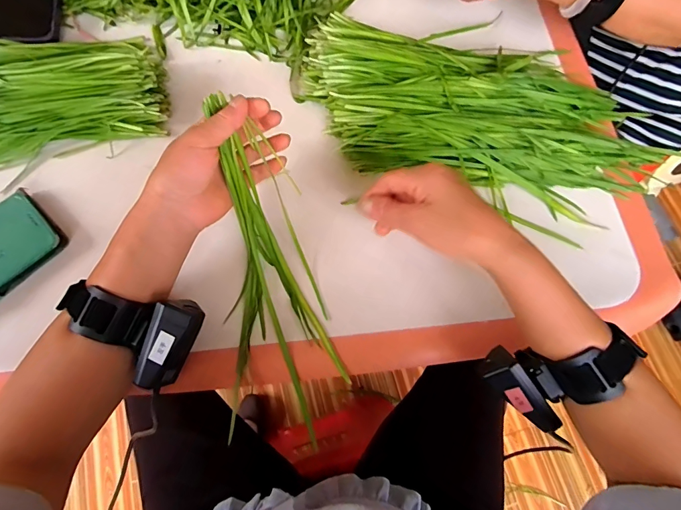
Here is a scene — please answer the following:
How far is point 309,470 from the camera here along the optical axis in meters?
0.550

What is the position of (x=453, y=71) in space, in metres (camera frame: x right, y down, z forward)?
(0.119, -0.193, 0.408)

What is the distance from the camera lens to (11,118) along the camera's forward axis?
381 mm

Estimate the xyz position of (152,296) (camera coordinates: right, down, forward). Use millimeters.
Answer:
(-150, 34, 307)

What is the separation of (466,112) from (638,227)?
21.4cm

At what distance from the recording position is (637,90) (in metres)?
0.595

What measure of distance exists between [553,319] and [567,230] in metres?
0.168

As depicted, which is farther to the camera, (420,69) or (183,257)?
(420,69)

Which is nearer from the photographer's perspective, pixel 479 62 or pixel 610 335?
pixel 610 335

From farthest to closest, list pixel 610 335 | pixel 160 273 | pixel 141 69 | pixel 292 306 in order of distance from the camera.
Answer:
pixel 141 69 > pixel 292 306 > pixel 160 273 > pixel 610 335

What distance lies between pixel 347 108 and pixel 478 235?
20.4 centimetres

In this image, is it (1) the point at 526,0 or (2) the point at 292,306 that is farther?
(1) the point at 526,0

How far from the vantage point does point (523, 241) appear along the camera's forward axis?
0.270 m

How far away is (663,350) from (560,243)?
102.3 centimetres

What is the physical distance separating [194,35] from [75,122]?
0.556 feet

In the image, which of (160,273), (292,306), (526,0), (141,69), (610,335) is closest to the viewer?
(610,335)

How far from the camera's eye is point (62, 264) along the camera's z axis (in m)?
0.365

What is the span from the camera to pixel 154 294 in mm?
309

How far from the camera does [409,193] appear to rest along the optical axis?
0.313 metres

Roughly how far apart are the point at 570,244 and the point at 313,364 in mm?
280

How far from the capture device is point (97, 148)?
15.88 inches

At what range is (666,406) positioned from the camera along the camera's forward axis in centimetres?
26.1

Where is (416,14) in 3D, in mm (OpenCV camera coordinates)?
(98, -310, 500)
